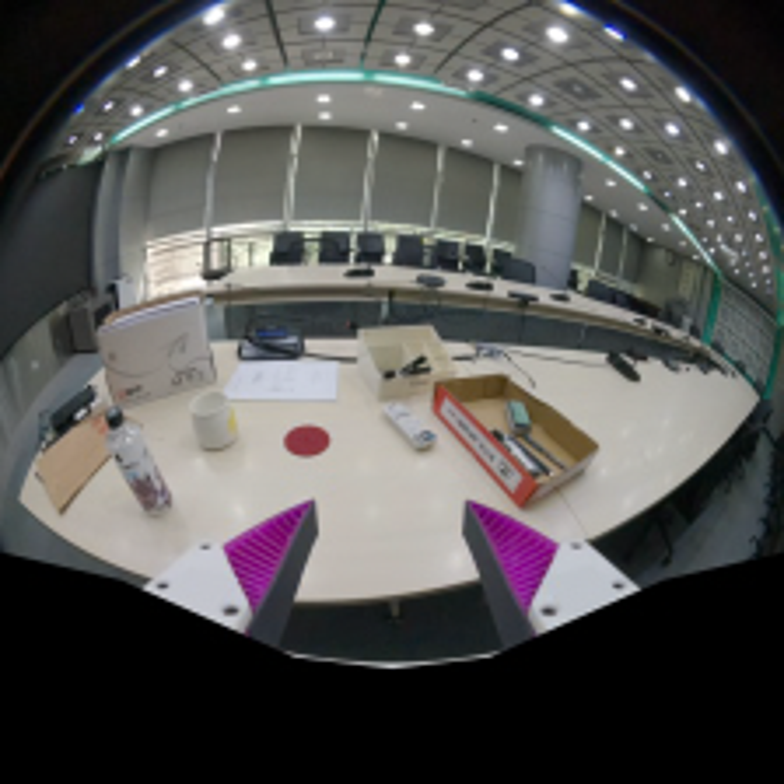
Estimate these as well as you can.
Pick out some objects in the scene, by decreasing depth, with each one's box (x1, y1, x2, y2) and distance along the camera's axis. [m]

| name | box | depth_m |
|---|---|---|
| black office chair | [490, 248, 511, 276] | 5.874 |
| black office chair | [462, 245, 486, 273] | 5.643 |
| black office chair | [430, 238, 458, 273] | 5.251 |
| black office chair | [392, 234, 424, 266] | 4.962 |
| black office chair | [354, 231, 385, 262] | 4.857 |
| black office chair | [318, 231, 350, 262] | 4.387 |
| black office chair | [270, 231, 304, 266] | 4.132 |
| black office chair | [584, 280, 612, 304] | 3.482 |
| black office chair | [500, 259, 536, 284] | 3.438 |
| white box | [357, 326, 455, 399] | 0.842 |
| white paper sheet | [224, 360, 340, 402] | 0.748 |
| red cardboard box | [434, 374, 598, 508] | 0.738 |
| white remote control | [385, 402, 438, 452] | 0.606 |
| red round coaster | [284, 427, 329, 458] | 0.573 |
| white box | [98, 298, 217, 410] | 0.566 |
| white mug | [189, 392, 238, 448] | 0.488 |

